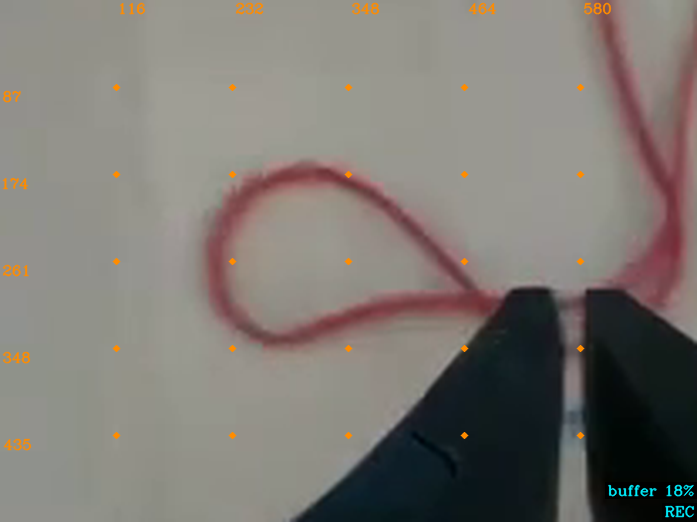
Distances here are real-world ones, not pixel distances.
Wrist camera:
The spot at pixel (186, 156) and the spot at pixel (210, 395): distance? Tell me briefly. They're about 0.041 m apart.
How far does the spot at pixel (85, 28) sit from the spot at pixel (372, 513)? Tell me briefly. Looks like 0.152 m.
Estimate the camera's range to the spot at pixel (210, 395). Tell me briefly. 0.178 m, roughly.
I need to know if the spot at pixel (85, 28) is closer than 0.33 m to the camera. yes
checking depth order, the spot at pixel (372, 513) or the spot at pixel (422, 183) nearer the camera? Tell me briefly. The spot at pixel (372, 513) is in front.
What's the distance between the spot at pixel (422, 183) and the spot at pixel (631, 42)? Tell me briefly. Just about 0.042 m.
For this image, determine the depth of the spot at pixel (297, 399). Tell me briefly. Approximately 0.175 m.
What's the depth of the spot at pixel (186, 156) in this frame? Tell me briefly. Somewhere near 0.188 m.
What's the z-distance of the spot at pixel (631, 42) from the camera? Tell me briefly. Roughly 0.175 m.
